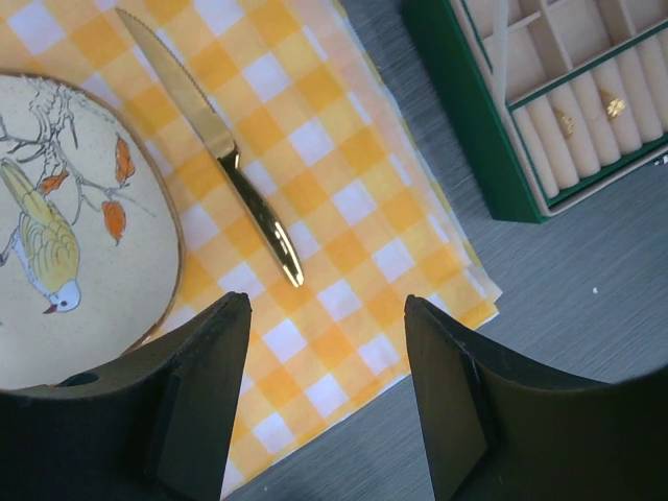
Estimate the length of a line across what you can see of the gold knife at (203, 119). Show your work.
Actual size: about 19.7 cm
Edges: (139, 20), (302, 271)
Size in the image = sqrt((302 - 139)^2 + (271 - 20)^2) = 299 px
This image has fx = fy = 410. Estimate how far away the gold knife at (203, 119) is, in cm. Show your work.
Distance = focal length * actual size / size in the image = 410 * 19.7 / 299 = 27.0 cm
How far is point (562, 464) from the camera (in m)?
0.055
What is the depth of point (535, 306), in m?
0.334
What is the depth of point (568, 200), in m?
0.262
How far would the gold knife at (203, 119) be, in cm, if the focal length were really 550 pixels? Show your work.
Distance = focal length * actual size / size in the image = 550 * 19.7 / 299 = 36.2 cm
